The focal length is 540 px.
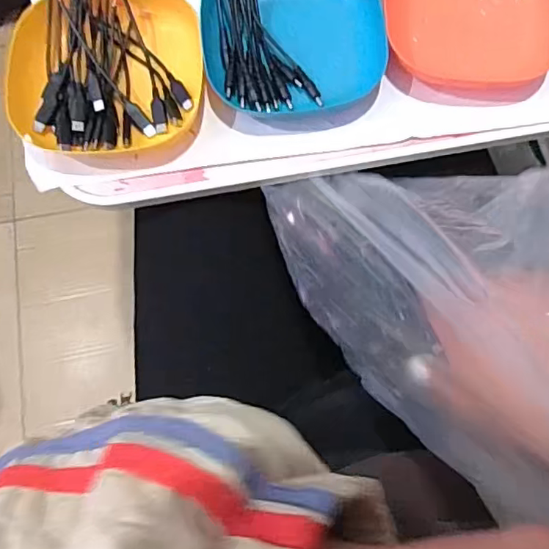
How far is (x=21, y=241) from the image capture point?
97.0cm

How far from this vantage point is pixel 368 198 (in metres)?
0.358

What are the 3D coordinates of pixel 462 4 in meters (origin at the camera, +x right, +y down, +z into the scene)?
(0.158, -0.225, 0.420)

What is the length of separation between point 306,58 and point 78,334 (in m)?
0.698

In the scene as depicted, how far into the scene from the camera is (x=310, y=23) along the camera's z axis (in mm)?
418

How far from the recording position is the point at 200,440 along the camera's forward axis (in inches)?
7.57

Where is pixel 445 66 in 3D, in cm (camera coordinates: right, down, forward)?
(14.0, -16.9, 41.3)

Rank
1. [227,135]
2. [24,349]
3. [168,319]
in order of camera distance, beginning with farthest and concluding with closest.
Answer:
[24,349] → [168,319] → [227,135]

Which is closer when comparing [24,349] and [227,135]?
[227,135]

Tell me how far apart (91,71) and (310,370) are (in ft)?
0.931

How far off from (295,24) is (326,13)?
0.085 ft

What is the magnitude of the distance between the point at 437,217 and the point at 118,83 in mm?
273

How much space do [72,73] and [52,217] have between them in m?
0.593

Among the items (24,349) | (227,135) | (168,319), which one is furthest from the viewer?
(24,349)

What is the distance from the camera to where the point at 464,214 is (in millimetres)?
300

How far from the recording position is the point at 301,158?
41.8 centimetres

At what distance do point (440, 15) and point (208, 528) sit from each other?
416 millimetres

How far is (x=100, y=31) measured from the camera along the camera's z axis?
429 millimetres

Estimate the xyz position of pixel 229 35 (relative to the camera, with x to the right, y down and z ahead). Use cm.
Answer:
(-3.3, -18.7, 41.9)

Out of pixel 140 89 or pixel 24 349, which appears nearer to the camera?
pixel 140 89

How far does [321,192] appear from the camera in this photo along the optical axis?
0.384m

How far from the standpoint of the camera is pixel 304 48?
41.8 cm
